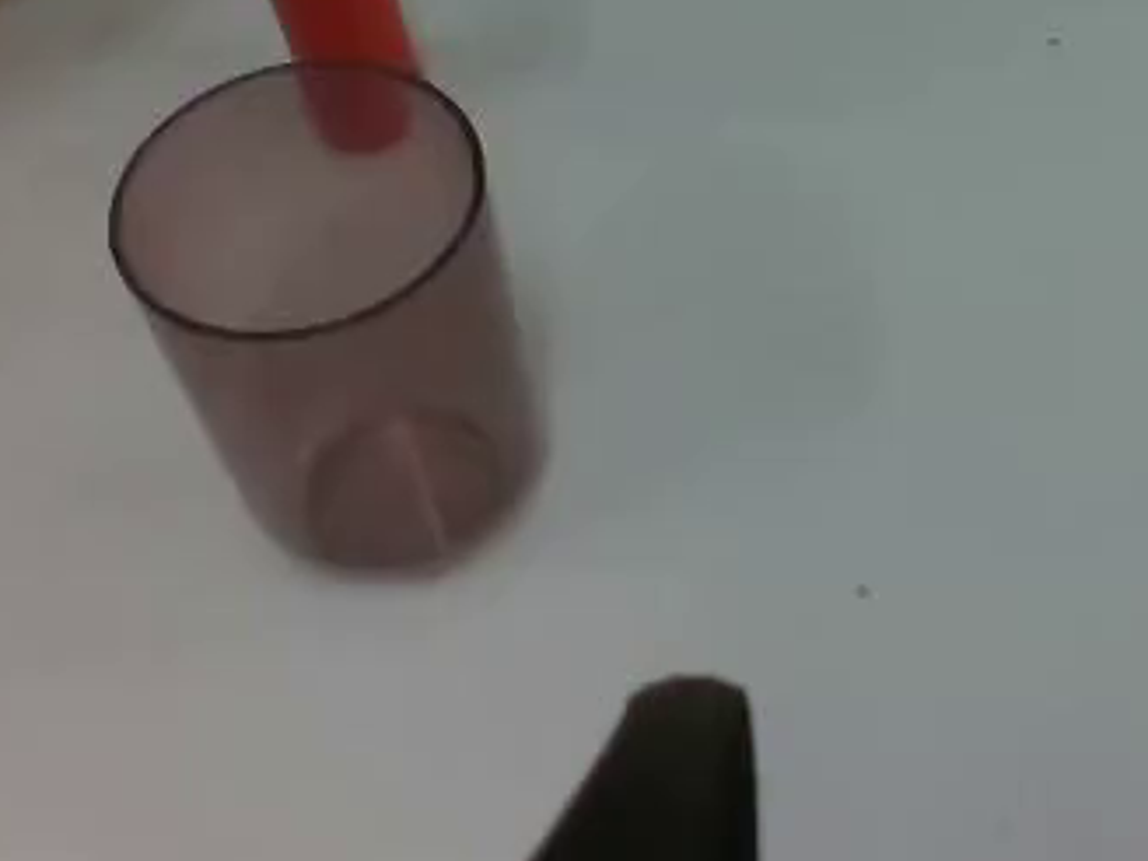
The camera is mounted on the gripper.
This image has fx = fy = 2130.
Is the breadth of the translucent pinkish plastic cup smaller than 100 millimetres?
yes
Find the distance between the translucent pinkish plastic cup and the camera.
~453 millimetres
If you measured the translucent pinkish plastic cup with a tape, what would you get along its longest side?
~107 millimetres
